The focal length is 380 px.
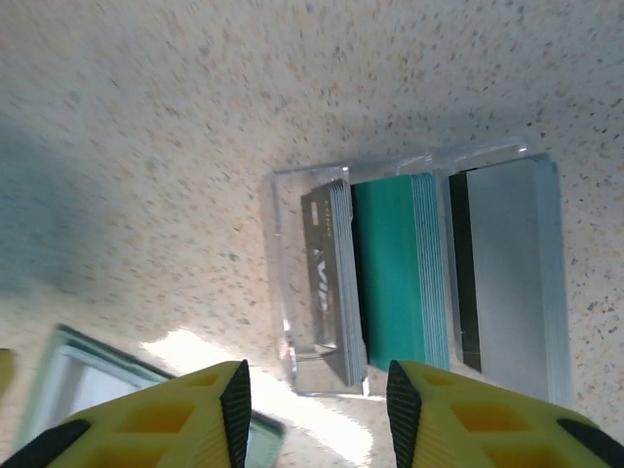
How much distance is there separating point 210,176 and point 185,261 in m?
0.052

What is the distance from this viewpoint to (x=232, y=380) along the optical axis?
7.8cm

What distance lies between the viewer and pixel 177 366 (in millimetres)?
231

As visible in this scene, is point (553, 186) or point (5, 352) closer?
point (553, 186)

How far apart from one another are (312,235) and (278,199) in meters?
0.037

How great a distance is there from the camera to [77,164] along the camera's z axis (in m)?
0.231

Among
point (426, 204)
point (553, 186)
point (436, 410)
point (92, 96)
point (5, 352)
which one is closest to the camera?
point (436, 410)

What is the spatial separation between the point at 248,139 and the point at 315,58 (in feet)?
0.190

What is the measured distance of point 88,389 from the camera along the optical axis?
232mm

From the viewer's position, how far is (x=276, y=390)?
0.734 feet

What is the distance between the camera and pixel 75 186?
0.232 meters

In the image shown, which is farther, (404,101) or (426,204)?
(404,101)

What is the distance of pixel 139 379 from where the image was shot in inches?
9.02

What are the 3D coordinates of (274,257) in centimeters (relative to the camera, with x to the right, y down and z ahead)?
(-2.2, 1.1, 21.8)

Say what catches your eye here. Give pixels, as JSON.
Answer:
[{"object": "clear box", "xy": [285, 293]}]

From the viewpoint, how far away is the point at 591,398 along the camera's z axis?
0.659 feet

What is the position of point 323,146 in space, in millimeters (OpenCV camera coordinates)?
(5, -50, 210)

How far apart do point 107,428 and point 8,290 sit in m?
0.244
